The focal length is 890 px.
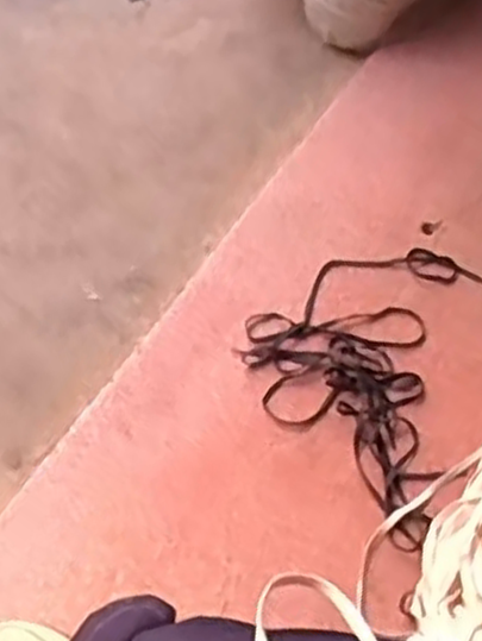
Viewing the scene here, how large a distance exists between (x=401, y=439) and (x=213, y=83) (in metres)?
0.647

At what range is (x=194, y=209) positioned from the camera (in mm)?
1209

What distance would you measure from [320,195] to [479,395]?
353 mm

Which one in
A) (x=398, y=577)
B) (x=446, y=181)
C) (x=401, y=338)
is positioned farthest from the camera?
(x=446, y=181)

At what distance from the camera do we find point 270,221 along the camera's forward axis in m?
1.171

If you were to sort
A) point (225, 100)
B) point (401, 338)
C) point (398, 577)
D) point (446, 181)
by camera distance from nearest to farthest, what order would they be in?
1. point (398, 577)
2. point (401, 338)
3. point (446, 181)
4. point (225, 100)

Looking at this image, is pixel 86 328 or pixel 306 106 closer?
pixel 86 328

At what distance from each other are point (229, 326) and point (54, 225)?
28.7cm

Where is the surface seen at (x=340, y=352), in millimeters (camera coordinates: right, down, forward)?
(118, 38, 1043)

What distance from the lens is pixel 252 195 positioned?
1.211m

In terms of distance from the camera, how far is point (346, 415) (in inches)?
39.31

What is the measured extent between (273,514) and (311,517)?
0.135 feet

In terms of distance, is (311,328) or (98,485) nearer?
(98,485)

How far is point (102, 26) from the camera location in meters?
1.452

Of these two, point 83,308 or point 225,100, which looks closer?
point 83,308

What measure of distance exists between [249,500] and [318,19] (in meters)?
0.775

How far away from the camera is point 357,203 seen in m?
1.173

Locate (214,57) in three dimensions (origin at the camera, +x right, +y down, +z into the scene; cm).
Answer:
(-4.0, -40.9, 138.3)

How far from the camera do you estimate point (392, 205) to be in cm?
116.3

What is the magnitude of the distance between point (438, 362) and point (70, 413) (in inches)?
16.91

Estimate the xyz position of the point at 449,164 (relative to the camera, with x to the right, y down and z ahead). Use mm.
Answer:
(287, -215, 1208)

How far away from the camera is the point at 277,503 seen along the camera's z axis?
0.967 meters

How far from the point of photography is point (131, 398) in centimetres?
102.7
